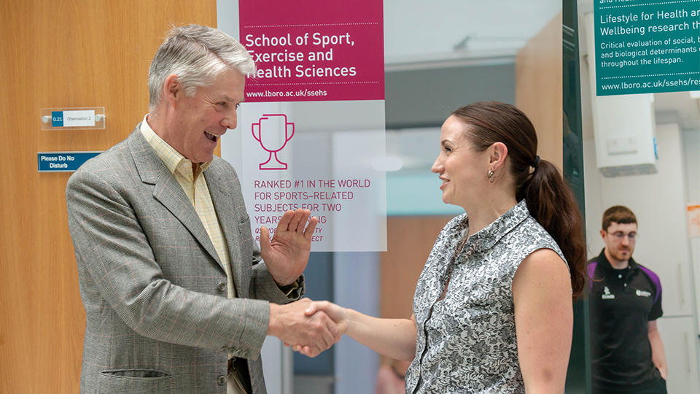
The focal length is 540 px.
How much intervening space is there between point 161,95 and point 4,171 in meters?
1.68

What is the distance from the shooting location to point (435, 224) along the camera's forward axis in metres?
2.58

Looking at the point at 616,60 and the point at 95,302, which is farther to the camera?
the point at 616,60

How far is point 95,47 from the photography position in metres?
2.71

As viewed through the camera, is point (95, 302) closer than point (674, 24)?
Yes

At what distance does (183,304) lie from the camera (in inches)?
56.9

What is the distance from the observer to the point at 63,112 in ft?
8.97

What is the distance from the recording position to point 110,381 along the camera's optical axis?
1.52 meters

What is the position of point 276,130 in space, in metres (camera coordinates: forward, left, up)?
(2.62, 0.36, 0.32)

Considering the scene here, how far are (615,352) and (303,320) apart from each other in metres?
1.61

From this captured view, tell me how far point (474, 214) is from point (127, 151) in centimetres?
107

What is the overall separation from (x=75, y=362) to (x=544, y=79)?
8.94 feet

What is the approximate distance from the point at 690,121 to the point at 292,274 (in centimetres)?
187

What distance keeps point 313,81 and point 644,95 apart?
59.7 inches

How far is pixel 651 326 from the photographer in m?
2.44

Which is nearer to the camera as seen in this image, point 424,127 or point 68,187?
point 68,187

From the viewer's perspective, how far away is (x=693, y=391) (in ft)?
7.89

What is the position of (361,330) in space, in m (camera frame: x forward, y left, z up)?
(1.88, -0.04, -0.47)

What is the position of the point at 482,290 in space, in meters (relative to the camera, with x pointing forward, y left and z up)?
(1.48, -0.37, -0.26)

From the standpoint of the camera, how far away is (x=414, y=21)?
2.55 meters

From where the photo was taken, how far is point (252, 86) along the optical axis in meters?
2.62
